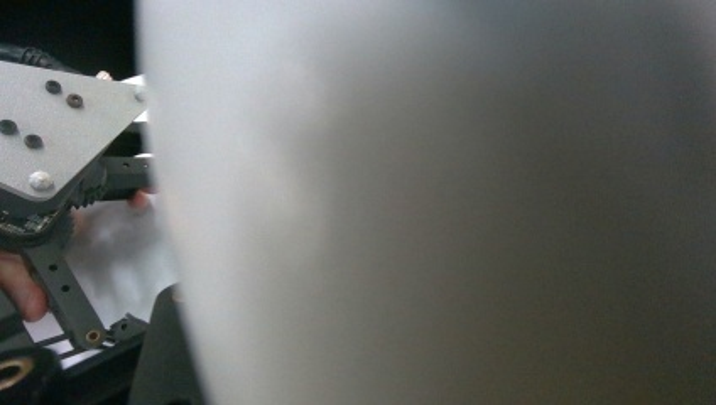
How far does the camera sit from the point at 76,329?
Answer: 153 millimetres.
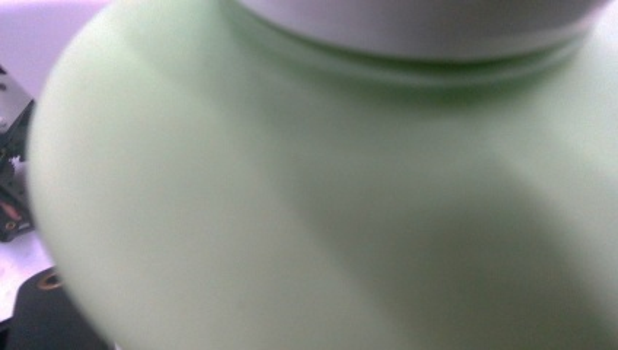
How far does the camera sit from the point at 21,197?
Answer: 245 millimetres.
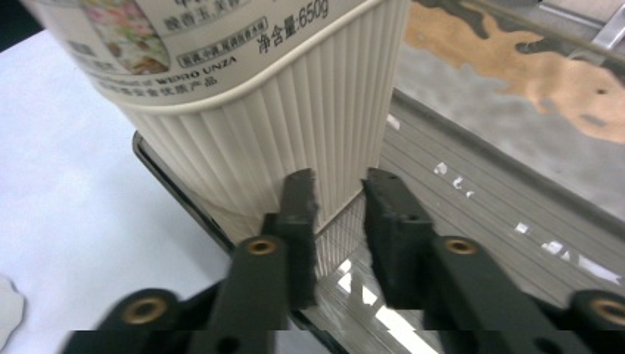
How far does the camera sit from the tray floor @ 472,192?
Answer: 180 millimetres.
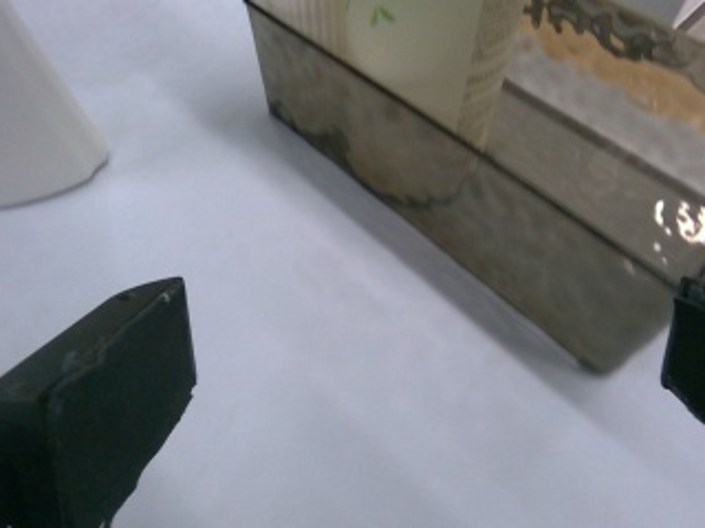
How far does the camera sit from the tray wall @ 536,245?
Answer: 190 millimetres.
